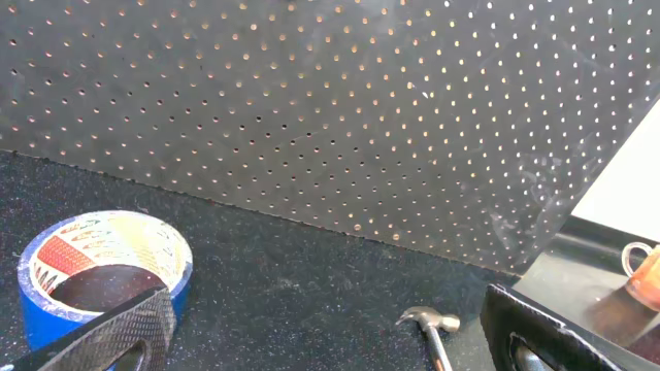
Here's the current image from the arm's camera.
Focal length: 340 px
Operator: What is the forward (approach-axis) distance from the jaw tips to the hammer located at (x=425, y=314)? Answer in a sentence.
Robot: In the pointing direction, the distance still to close between the jaws and the hammer located at (x=425, y=314) is 14.9 centimeters.
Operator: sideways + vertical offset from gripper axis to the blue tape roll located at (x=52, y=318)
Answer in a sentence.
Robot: The in-plane displacement from the gripper axis to the blue tape roll located at (x=52, y=318) amounts to 14.1 centimeters to the left and 6.4 centimeters down.
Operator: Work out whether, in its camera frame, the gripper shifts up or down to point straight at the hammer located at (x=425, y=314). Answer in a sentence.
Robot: Judging by the wrist camera, the tool tip reaches alignment with the hammer located at (x=425, y=314) by moving down.
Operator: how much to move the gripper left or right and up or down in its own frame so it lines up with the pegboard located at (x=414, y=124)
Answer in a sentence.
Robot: In the gripper frame, pointing the fingers straight at the pegboard located at (x=414, y=124) calls for a shift of 8.1 centimeters to the right and 3.1 centimeters down.
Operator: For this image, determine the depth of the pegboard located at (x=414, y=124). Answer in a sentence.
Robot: The depth at the pegboard located at (x=414, y=124) is 34.1 centimeters.
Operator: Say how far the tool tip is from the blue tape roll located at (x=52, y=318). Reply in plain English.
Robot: Straight-line range from the fingertips to the blue tape roll located at (x=52, y=318): 16.0 centimeters.
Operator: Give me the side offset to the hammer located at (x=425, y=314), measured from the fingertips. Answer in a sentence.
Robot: The off-center distance of the hammer located at (x=425, y=314) from the gripper centerline is 8.8 centimeters to the right.
